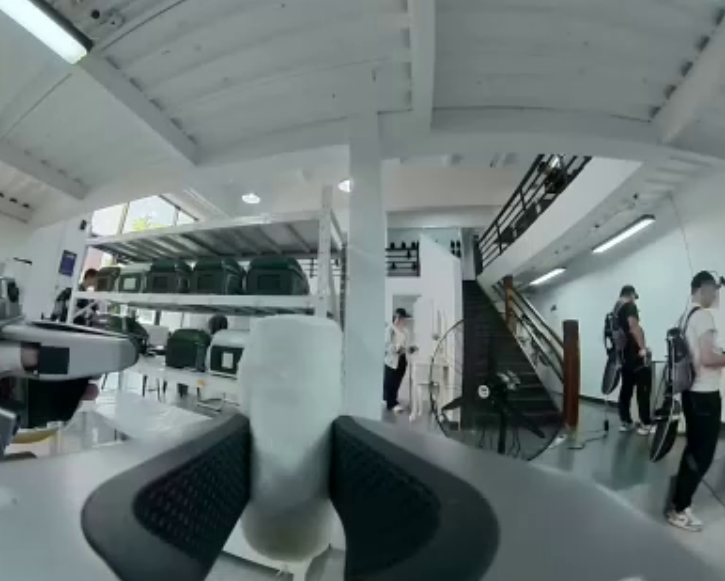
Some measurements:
Is the surface at 243,59 at less than 2.2 m from the camera?

yes

Work out how far the surface at 376,140 is from the surface at 352,74. No need to be exact.

0.5 m

How far is the surface at 243,59 to the surface at 185,47? No need to be exact.

0.4 m

What's the distance to the surface at 352,74 from the camera position? No need to be exact.

1.5 m

Looking at this photo, what's the depth of the surface at 483,198? No need to be exact.

6.7 m

